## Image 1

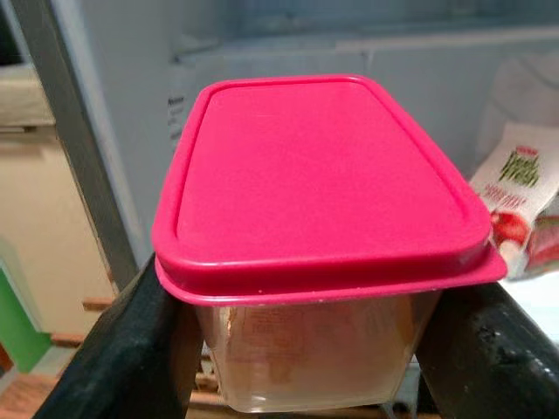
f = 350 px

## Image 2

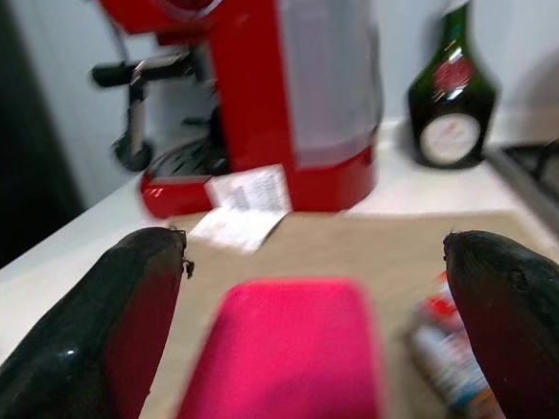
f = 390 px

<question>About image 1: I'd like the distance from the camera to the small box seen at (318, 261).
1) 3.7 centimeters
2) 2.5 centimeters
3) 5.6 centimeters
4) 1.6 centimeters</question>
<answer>3) 5.6 centimeters</answer>
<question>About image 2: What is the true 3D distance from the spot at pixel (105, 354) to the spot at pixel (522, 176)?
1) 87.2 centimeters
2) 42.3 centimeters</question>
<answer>2) 42.3 centimeters</answer>
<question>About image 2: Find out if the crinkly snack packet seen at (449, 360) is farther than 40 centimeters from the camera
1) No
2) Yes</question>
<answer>1) No</answer>
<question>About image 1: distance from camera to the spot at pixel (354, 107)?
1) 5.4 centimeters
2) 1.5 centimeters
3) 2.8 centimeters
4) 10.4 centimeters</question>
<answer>4) 10.4 centimeters</answer>
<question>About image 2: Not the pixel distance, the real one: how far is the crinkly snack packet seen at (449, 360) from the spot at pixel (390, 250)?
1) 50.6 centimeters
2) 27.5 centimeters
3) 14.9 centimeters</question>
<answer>3) 14.9 centimeters</answer>
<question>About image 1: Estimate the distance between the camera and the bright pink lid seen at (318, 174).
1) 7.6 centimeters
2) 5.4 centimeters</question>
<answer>1) 7.6 centimeters</answer>
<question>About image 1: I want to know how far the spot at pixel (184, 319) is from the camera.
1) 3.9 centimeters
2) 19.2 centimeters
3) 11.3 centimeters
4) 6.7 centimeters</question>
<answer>4) 6.7 centimeters</answer>
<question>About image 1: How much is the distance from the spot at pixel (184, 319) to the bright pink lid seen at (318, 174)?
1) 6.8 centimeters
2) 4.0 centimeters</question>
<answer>2) 4.0 centimeters</answer>
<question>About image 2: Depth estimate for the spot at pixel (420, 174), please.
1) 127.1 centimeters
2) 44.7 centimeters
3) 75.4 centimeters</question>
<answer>2) 44.7 centimeters</answer>
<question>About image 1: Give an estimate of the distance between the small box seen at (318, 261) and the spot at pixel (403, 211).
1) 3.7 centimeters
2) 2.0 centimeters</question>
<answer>2) 2.0 centimeters</answer>
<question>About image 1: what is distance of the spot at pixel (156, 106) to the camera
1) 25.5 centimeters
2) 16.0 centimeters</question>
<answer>1) 25.5 centimeters</answer>
